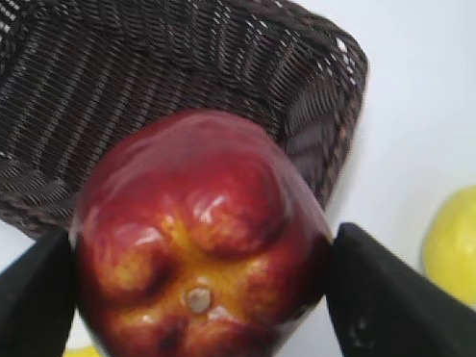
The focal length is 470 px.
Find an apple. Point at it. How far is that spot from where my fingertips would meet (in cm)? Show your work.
Where the fingertips would meet: pixel (204, 266), depth: about 12.1 cm
Apple: pixel (202, 253), depth: about 9.5 cm
Ahead = object depth - fingertip depth = 9.5 - 12.1 = -2.6 cm
Right of the fingertips: about 0.0 cm
Down from the fingertips: about -0.8 cm
Total distance = sqrt(ahead^2 + right^2 + down^2) = sqrt((-2.6)^2 + 0.0^2 + (-0.8)^2) = 2.7 cm
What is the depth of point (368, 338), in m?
0.10
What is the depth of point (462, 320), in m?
0.08
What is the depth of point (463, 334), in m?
0.07
